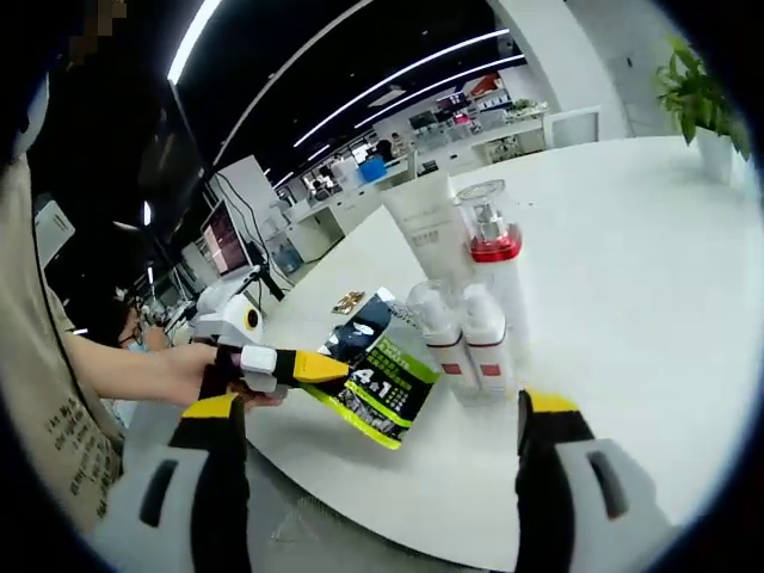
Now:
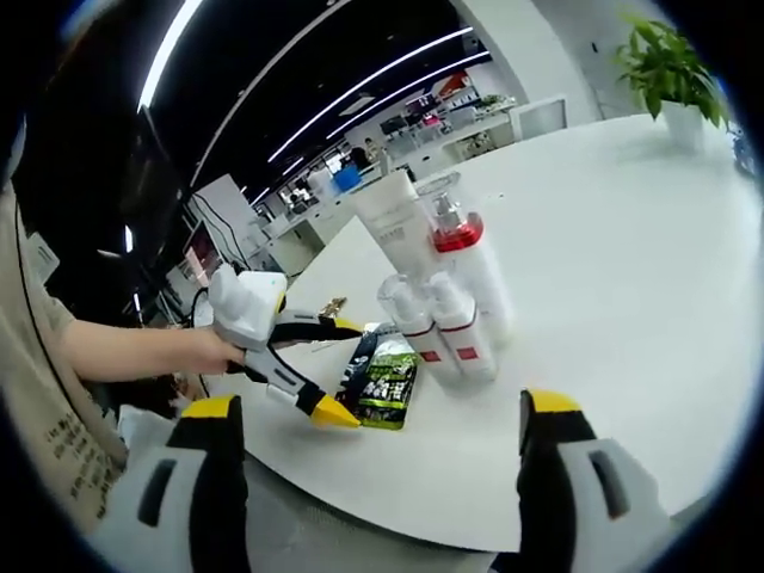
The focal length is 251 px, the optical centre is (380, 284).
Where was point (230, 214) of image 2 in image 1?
[252, 195]
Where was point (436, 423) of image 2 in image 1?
[448, 436]
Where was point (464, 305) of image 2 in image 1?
[496, 321]
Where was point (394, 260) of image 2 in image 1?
[425, 265]
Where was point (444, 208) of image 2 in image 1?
[486, 216]
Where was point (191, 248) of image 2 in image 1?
[209, 227]
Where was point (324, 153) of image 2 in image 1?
[350, 142]
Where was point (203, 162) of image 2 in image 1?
[228, 142]
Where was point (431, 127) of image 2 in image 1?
[461, 125]
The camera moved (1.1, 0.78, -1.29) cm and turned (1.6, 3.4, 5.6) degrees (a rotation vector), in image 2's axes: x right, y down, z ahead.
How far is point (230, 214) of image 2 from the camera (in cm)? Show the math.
In image 1: (252, 195)
Lens distortion: too large to triangulate
Depth by eye ≈ 377.3 cm
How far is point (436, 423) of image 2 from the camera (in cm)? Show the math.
In image 1: (448, 436)
Lens distortion: too large to triangulate
Depth by eye ≈ 20.0 cm
